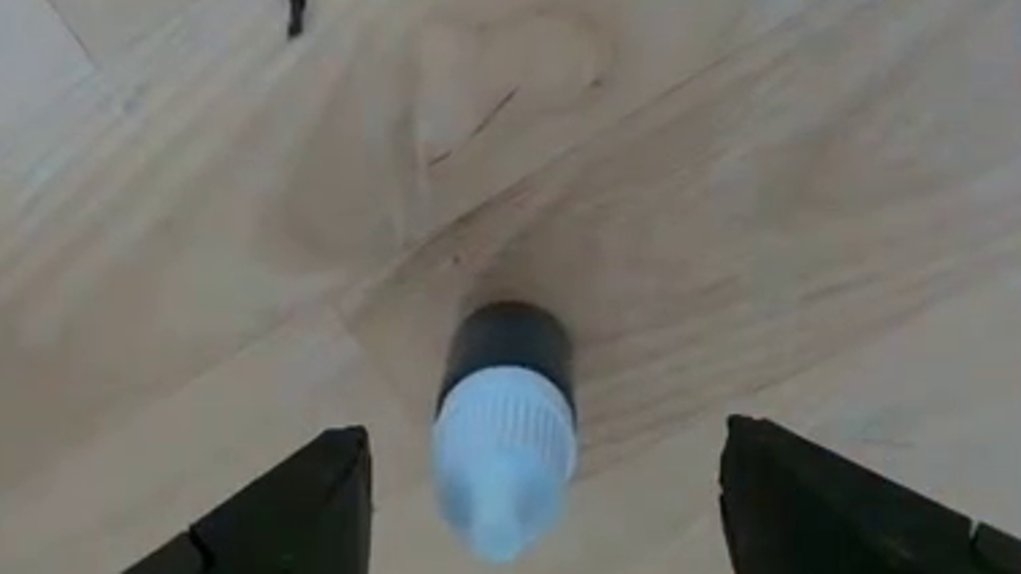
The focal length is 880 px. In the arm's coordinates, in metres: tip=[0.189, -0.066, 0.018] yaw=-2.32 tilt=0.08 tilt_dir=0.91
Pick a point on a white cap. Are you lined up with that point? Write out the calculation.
White cap: at (505, 423)
Going straight down, the gripper lands at: (538, 443)
Gap right in the image ≈ -0.004 m
Gap up in the image ≈ 0.004 m
Image right, in the arm's axes = (cos(yaw), sin(yaw)) = (cos(-2.32), sin(-2.32)) = (-0.681, -0.732)
Image up, in the arm's axes = (-sin(yaw), cos(yaw)) = (0.732, -0.681)
Move = gap right × image right + gap up × image up = -0.004 × (-0.681, -0.732) + 0.004 × (0.732, -0.681) = (0.006, 0.000) m
New position = tip + move = (0.189, -0.066) + (0.006, 0.000) = (0.195, -0.066) m
Length of the move = √(0.006² + 0.000²) = 0.006 m
Lined up (within 0.02 m)? 0.006 < 0.02, so yes
